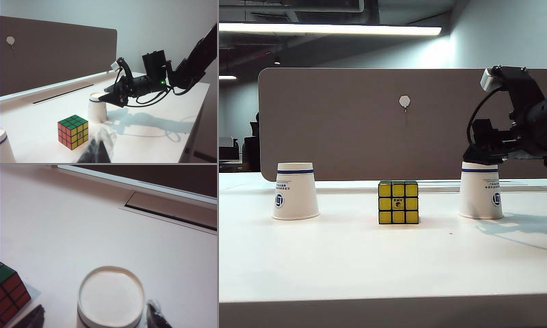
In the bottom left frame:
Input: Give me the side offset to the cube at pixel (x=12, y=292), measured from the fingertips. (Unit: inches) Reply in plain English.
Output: The off-center distance of the cube at pixel (x=12, y=292) from the gripper centerline is 3.9 inches left.
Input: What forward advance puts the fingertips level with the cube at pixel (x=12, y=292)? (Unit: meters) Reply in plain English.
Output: The approach-axis offset between the TCP and the cube at pixel (x=12, y=292) is 0.052 meters.
